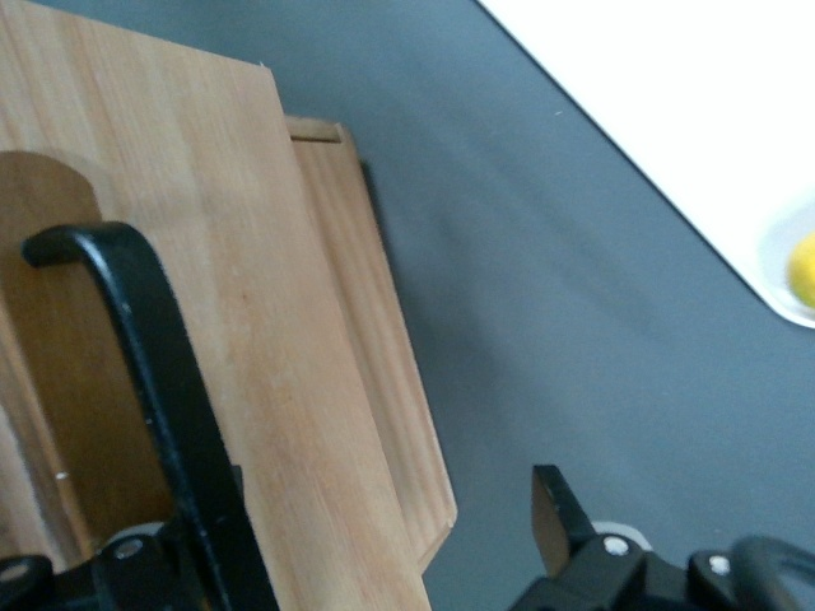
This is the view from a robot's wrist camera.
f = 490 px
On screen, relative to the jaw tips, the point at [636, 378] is higher.
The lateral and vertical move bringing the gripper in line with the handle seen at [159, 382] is 4.4cm to the left and 4.3cm up.
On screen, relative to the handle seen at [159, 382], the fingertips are lower.
